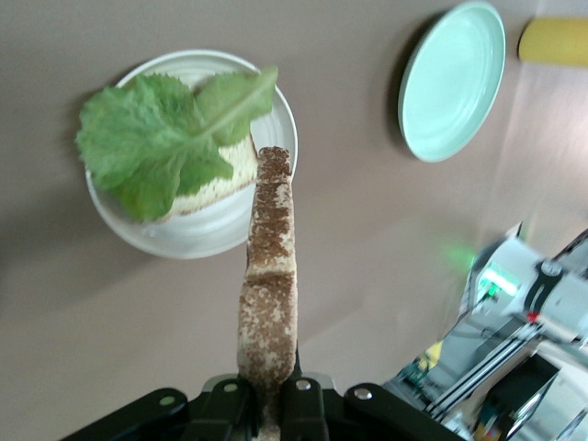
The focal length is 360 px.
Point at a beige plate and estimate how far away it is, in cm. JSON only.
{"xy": [183, 241], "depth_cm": 36.9}
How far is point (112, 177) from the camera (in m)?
0.283
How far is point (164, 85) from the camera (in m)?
0.276
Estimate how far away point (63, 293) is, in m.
0.339
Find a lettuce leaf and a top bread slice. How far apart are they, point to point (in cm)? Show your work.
Lettuce leaf: pixel (161, 142), depth ≈ 28.5 cm
Top bread slice: pixel (267, 303), depth ≈ 12.3 cm
Difference in the image plane ≈ 13.6 cm
Depth difference = 28.5 - 12.3 = 16.2 cm
Straight-line distance = sqrt(difference in the image plane^2 + depth difference^2) = sqrt(13.6^2 + 16.2^2) = 21.2 cm
